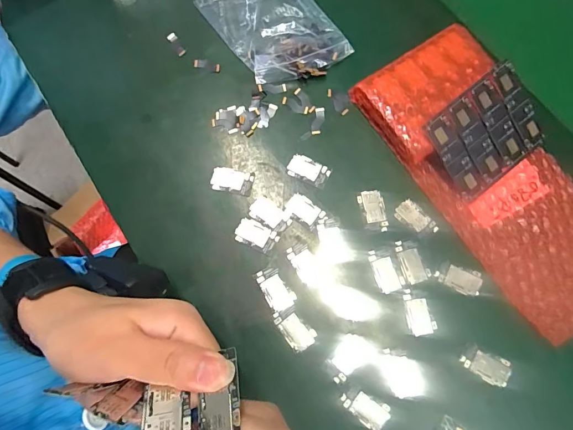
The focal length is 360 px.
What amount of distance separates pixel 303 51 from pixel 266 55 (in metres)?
0.04

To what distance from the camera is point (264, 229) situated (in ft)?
1.04

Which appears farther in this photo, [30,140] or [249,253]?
[30,140]

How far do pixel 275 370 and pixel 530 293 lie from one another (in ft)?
0.72

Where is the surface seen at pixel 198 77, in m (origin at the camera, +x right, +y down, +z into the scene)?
(-0.088, -0.137, 0.356)

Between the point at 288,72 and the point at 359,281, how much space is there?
20.8cm

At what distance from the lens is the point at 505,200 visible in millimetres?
315

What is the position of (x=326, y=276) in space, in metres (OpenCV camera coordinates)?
(0.034, 0.053, 0.308)

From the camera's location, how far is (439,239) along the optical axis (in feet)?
1.02

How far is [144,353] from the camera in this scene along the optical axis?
176 mm

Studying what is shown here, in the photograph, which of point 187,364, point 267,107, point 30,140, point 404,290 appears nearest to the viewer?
point 187,364

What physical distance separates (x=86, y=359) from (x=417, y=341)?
0.785ft

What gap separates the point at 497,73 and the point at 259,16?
231mm

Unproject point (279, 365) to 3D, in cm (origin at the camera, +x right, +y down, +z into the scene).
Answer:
(-0.6, 12.5, 29.4)

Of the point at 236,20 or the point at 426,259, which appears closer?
the point at 426,259

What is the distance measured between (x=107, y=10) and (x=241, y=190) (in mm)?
254

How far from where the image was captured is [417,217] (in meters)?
0.31

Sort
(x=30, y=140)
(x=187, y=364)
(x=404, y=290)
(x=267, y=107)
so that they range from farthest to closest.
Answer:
(x=30, y=140), (x=267, y=107), (x=404, y=290), (x=187, y=364)

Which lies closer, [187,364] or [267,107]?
[187,364]

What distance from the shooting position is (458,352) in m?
0.29

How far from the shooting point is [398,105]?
0.31 m

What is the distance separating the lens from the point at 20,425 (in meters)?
0.21

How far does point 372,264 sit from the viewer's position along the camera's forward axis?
307 millimetres
